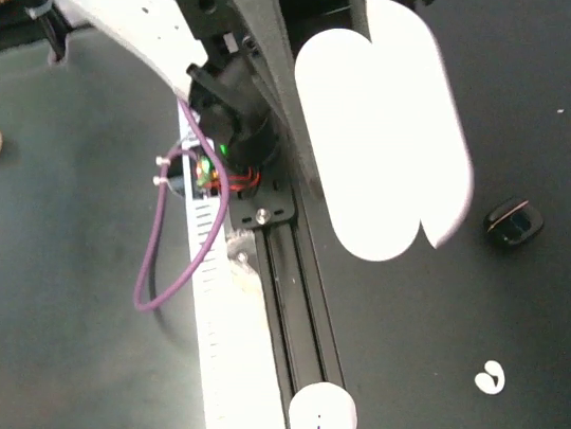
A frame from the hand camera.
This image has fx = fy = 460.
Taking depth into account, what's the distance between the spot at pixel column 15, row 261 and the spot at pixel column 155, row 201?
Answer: 16.7 centimetres
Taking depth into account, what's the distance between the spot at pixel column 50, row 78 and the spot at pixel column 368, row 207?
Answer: 66.0 centimetres
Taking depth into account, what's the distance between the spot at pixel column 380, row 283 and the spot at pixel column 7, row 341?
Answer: 38.2 centimetres
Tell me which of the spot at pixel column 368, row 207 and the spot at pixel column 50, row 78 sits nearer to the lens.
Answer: the spot at pixel column 368, row 207
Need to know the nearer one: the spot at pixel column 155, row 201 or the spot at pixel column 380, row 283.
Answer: the spot at pixel column 380, row 283
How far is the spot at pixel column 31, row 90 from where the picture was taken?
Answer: 65.5 centimetres
